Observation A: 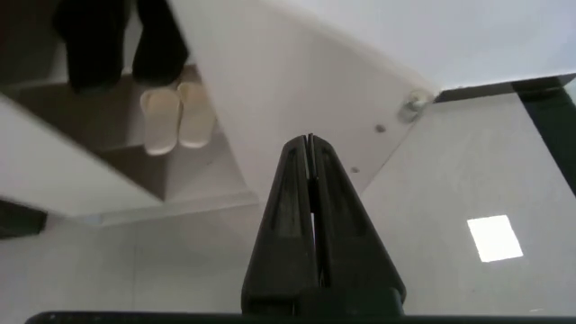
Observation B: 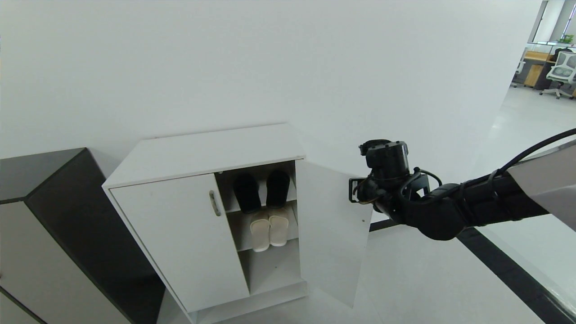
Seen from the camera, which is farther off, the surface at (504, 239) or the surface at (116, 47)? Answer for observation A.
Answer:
The surface at (504, 239).
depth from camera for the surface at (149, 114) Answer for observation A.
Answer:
Somewhere near 69.5 centimetres.
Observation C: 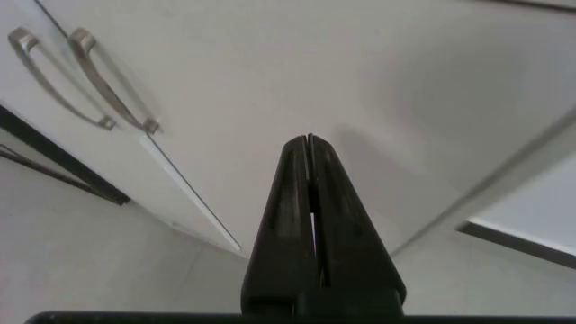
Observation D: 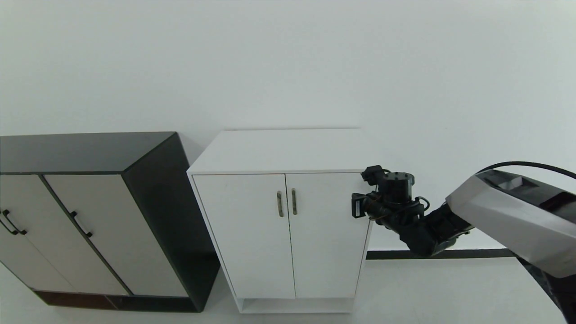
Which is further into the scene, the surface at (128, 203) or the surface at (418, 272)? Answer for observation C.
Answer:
The surface at (128, 203) is further away.
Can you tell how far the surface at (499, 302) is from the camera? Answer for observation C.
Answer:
74.8 centimetres or so.
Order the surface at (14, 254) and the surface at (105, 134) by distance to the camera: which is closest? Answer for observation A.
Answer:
The surface at (105, 134) is nearer.
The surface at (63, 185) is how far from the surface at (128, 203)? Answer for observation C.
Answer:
Approximately 27.4 centimetres.
